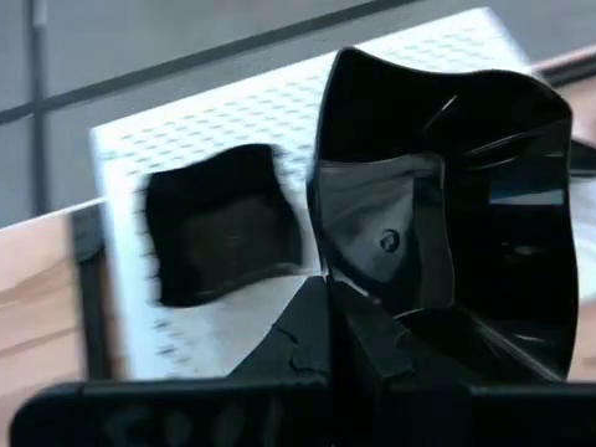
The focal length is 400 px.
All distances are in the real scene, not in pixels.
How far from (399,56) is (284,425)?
31.6 centimetres

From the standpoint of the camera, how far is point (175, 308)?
9.53 inches

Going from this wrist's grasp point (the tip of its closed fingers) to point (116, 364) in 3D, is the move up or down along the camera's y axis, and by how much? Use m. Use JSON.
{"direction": "down", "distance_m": 0.110}

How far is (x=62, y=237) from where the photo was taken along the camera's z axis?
435mm

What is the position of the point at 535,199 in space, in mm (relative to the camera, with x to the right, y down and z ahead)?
(88, -9, 148)

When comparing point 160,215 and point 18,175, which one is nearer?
point 160,215

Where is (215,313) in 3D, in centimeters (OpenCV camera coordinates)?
(-4.9, 5.4, 24.0)

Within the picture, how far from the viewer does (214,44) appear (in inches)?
66.05

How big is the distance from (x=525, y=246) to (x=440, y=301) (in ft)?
0.12

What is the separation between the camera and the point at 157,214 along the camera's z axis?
0.827ft

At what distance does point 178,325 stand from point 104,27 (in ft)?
6.40

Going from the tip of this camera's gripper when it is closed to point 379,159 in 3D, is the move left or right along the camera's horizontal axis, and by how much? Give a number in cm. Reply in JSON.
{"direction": "right", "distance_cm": 2.1}

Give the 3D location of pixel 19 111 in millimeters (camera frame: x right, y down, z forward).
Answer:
(-1133, -457, 1617)

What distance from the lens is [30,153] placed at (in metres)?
1.52

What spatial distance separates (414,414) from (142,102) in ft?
5.65

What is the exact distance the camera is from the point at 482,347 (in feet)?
0.44

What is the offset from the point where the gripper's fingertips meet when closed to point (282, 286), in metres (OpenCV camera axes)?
(-0.019, 0.018, 0.134)

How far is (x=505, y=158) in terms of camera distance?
0.502ft

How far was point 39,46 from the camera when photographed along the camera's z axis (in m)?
1.75

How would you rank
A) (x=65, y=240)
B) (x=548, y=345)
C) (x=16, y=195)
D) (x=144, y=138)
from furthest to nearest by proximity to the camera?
(x=16, y=195), (x=65, y=240), (x=144, y=138), (x=548, y=345)

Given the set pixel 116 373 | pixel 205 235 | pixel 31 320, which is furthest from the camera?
pixel 31 320

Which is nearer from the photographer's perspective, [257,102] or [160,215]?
[160,215]

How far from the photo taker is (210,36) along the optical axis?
5.564 ft

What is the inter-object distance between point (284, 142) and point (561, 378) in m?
0.21

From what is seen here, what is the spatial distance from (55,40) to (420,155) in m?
2.11

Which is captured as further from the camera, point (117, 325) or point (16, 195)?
point (16, 195)

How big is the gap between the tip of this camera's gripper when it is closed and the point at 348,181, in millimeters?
49
